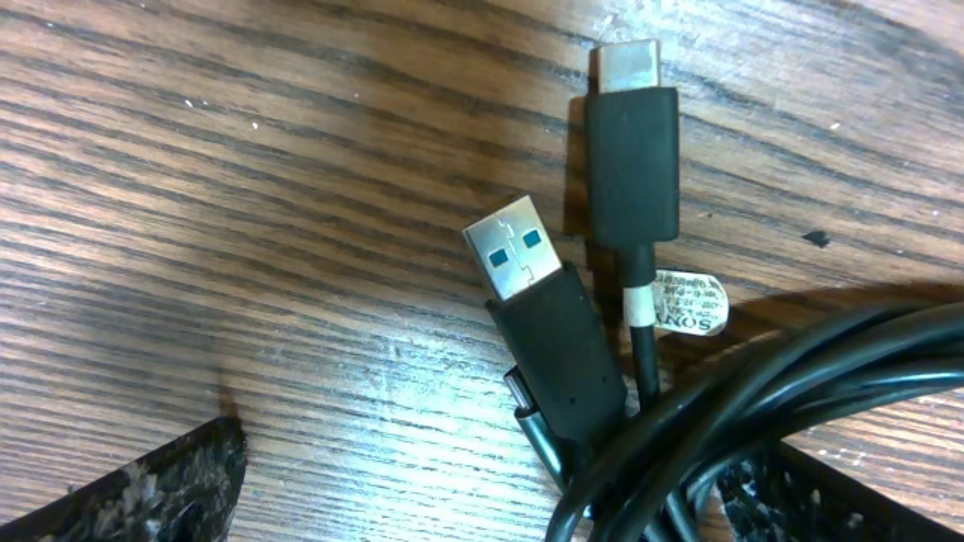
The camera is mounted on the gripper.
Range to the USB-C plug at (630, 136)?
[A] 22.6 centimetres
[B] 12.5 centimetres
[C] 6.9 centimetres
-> [C]
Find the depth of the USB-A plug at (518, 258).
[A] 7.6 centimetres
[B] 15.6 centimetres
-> [A]
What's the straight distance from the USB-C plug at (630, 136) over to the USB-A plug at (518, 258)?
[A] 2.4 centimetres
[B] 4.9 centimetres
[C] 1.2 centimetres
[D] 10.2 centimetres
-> [A]
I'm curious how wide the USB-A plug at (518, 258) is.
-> 1.1 centimetres.
